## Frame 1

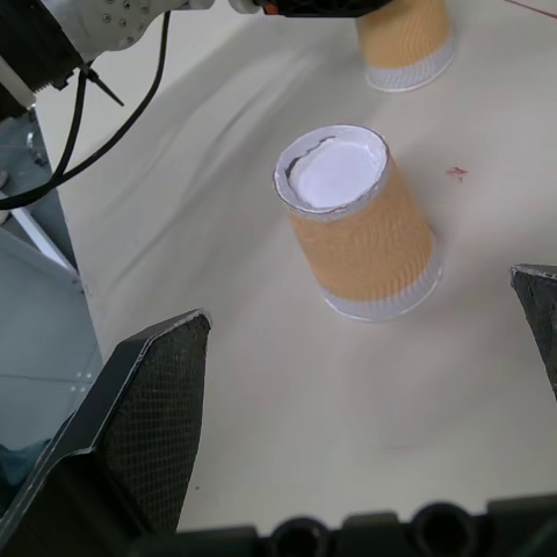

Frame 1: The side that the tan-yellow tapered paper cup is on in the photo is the right.
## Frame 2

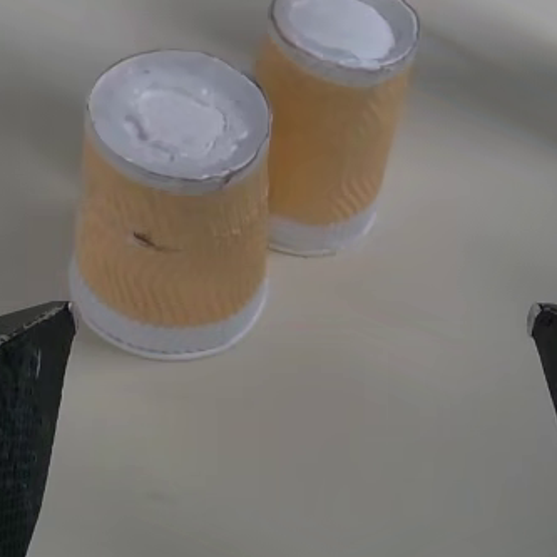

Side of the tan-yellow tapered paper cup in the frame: left.
